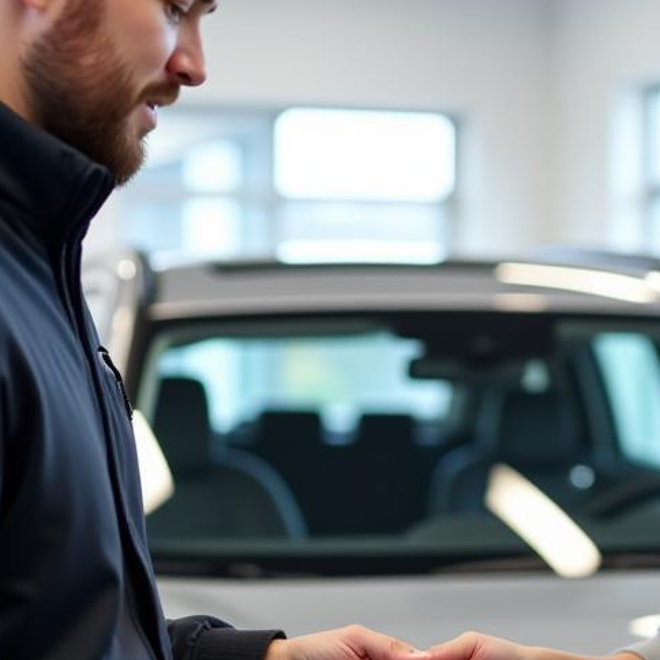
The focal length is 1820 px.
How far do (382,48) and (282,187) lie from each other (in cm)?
113

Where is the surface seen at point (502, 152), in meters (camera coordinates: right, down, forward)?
(1.16, -1.20, 12.27)

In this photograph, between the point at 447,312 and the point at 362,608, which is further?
the point at 447,312

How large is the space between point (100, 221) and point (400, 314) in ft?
27.9

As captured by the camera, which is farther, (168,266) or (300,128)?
(300,128)

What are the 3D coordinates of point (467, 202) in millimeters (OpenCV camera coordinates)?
(938, -872, 12477)

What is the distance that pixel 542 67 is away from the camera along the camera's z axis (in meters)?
12.4

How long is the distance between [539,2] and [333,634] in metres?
11.0

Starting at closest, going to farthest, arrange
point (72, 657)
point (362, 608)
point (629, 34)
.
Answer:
point (72, 657), point (362, 608), point (629, 34)

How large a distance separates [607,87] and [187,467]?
351 inches

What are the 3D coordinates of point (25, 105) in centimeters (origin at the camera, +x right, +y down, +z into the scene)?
(-23, -17, 140)

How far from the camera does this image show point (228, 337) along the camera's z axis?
3335 mm

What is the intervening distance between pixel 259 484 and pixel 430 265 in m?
0.63

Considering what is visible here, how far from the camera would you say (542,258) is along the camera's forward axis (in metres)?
3.78

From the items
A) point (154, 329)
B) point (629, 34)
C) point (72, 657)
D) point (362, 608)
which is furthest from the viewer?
point (629, 34)

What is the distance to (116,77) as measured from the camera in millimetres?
1408

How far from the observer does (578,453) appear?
3.80 meters

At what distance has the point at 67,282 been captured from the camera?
4.77 ft

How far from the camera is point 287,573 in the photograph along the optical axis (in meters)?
2.95

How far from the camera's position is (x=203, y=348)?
11.2 ft

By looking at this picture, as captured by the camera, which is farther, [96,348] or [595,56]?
[595,56]

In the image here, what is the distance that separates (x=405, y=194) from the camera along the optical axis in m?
12.5

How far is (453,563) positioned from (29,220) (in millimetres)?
1763
